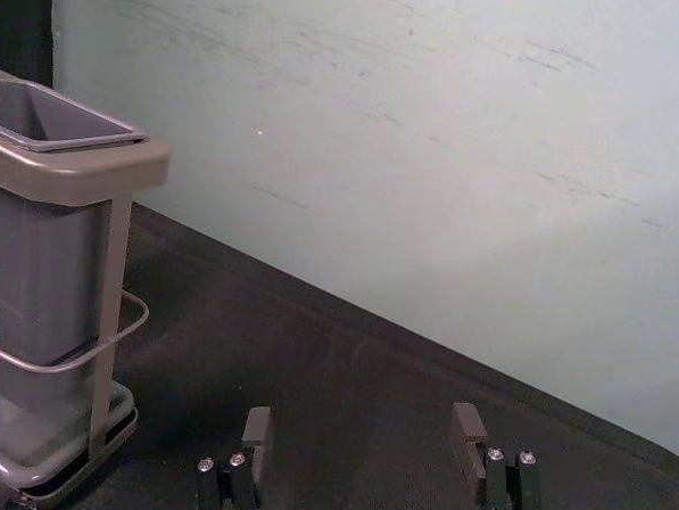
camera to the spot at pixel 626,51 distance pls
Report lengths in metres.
0.547 m
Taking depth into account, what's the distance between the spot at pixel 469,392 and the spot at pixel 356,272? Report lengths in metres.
0.415 m
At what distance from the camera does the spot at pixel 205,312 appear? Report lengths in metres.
0.355 m
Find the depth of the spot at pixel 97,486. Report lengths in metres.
0.221 m
